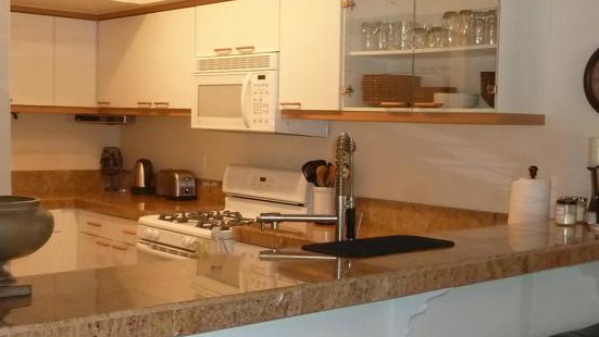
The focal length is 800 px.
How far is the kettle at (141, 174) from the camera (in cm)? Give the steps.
Opposite edges: (143, 157), (143, 194)
True size ≈ 24.9 cm
Apparent size = 194 − 157 = 37 px
Distance from the camera = focal length × true size / apparent size = 800 × 24.9 / 37 = 538.4 cm
